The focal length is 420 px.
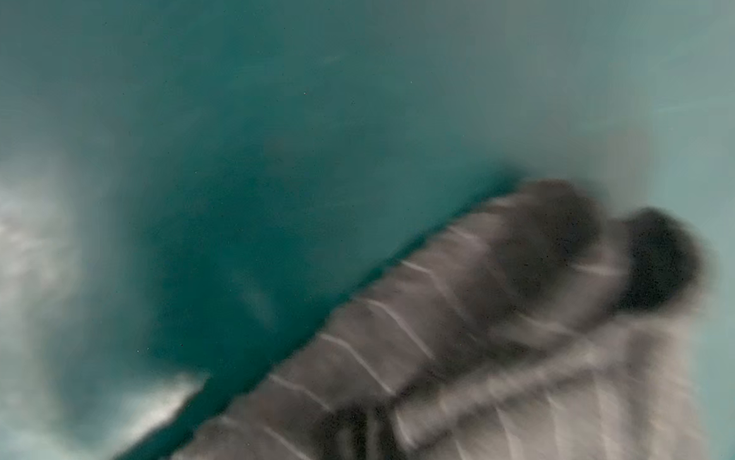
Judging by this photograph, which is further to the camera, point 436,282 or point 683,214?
point 683,214

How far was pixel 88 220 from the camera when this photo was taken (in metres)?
0.064

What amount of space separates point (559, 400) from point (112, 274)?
106 millimetres

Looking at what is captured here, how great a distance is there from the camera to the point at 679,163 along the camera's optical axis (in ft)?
0.352

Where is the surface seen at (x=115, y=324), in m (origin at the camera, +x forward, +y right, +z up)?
(0.072, -0.043, -0.015)

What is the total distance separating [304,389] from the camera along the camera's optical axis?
8.7 cm

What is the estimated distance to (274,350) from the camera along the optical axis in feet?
0.277

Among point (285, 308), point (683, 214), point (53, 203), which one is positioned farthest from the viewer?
point (683, 214)

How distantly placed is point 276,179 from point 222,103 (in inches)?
0.57

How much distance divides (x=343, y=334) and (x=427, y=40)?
0.055 metres

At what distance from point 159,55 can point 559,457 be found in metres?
0.127

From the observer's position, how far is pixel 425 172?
3.23 inches

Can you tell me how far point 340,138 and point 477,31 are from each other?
31 millimetres

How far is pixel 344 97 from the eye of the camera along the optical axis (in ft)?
0.233

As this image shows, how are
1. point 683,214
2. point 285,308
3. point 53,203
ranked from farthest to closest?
point 683,214
point 285,308
point 53,203

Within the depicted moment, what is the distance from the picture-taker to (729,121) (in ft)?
0.355

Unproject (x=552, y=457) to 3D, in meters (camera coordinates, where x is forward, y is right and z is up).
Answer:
(0.116, 0.048, -0.055)

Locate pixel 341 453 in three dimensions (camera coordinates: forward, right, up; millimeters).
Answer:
(85, -5, -40)

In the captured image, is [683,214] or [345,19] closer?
[345,19]

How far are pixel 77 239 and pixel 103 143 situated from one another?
0.58 inches

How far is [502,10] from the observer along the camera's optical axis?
0.076 m

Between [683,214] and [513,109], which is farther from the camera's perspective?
[683,214]

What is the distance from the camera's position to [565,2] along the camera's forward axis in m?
0.080
